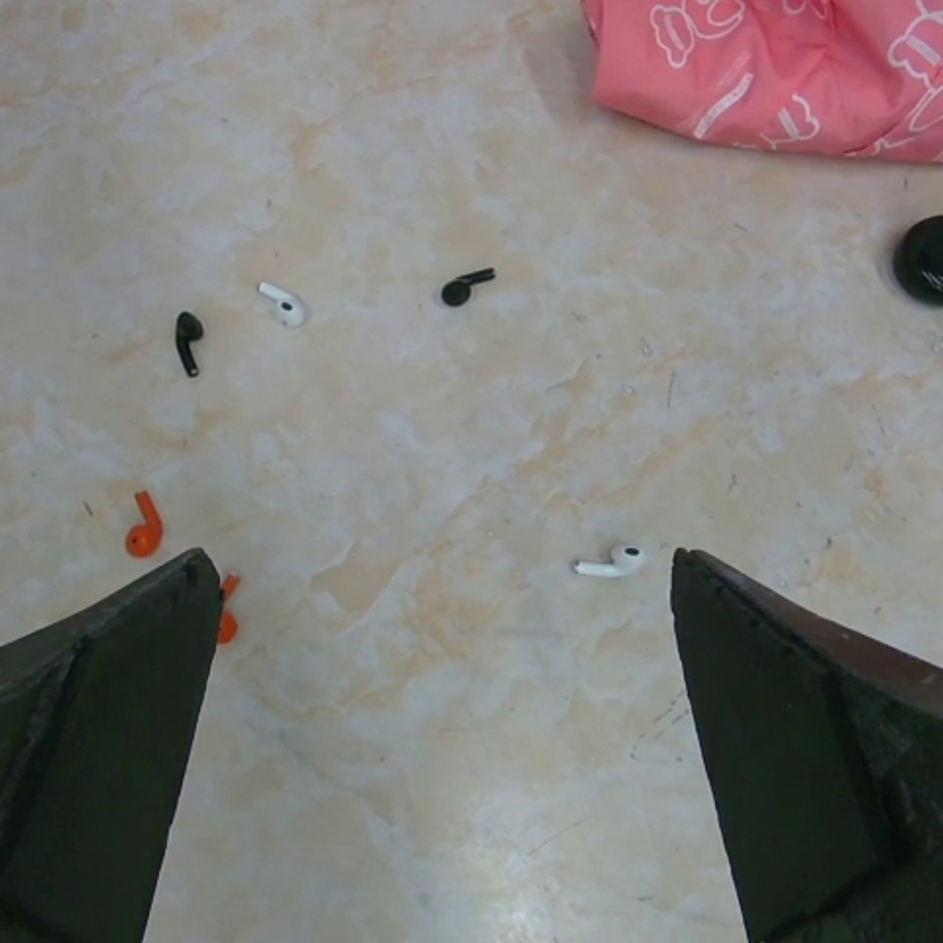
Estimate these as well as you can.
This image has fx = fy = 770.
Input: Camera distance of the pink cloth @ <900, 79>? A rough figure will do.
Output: I'd say 37 cm.
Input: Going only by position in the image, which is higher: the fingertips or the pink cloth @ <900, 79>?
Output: In the image, the pink cloth @ <900, 79> appears higher than the fingertips.
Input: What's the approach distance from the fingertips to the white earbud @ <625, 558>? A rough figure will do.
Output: Something like 12 cm.
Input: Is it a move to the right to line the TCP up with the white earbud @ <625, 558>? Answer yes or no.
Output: yes
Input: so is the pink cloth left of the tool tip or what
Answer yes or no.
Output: no
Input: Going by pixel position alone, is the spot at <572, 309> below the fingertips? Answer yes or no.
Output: No.
